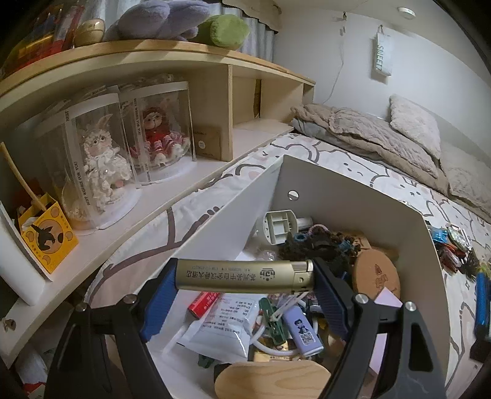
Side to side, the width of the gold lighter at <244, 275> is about 19 mm.
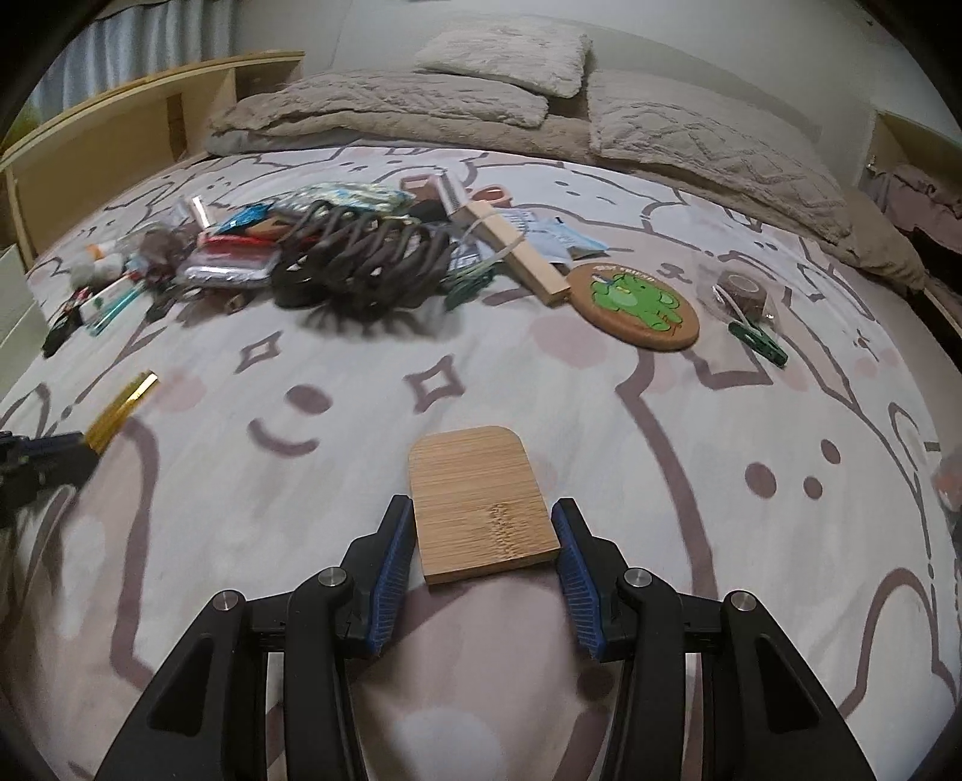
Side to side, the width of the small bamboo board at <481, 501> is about 40 mm.
